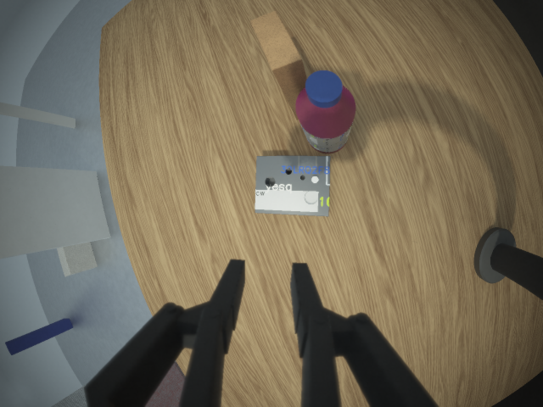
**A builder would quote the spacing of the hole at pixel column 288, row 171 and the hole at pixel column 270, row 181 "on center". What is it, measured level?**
3 cm

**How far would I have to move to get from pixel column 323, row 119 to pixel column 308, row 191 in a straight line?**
11 cm

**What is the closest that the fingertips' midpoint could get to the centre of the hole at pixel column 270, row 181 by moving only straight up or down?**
7 cm

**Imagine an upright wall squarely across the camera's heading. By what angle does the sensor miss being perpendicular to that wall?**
15 degrees

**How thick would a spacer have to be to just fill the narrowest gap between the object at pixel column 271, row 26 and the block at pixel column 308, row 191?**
6 cm

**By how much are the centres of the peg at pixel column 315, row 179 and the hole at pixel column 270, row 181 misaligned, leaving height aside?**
6 cm

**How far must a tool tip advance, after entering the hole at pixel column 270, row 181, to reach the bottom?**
2 cm

